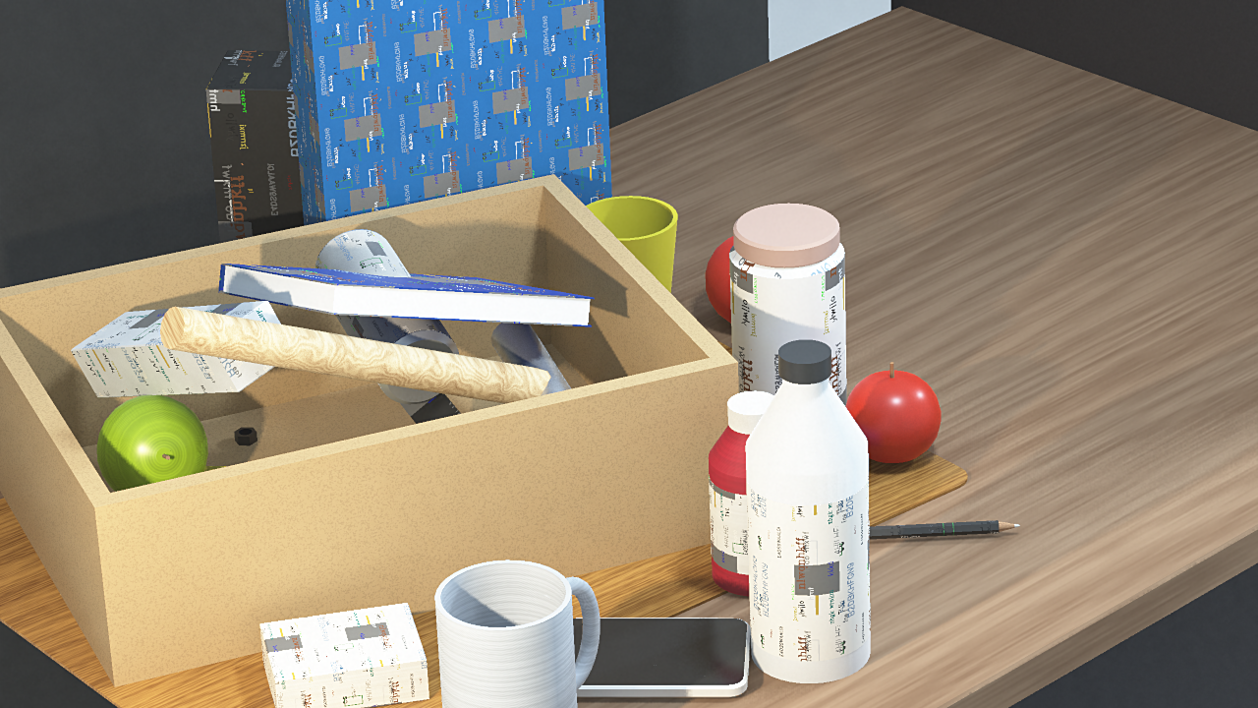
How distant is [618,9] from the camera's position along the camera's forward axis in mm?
3297

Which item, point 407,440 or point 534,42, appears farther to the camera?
point 534,42

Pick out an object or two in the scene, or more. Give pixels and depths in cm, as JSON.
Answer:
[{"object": "box", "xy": [346, 659], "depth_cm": 236.4}, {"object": "nut", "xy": [246, 436], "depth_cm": 264.7}]

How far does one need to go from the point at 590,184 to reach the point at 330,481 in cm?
42.2

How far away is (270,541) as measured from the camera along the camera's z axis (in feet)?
7.873

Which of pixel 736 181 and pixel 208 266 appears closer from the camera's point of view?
pixel 208 266

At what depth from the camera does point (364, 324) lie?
2542 millimetres

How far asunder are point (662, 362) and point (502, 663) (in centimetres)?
36.7

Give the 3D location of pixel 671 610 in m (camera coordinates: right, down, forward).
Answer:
(0.025, 0.152, 2.454)

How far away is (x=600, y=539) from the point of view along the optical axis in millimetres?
2489

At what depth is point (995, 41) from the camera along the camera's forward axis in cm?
320.0

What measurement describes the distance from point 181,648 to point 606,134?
1.704ft

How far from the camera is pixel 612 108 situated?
10.922 feet

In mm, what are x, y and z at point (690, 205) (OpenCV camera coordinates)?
(44, -107, 2958)

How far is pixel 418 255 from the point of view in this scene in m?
2.693

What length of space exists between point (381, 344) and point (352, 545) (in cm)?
12.6

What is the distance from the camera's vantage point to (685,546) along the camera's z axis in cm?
251.6
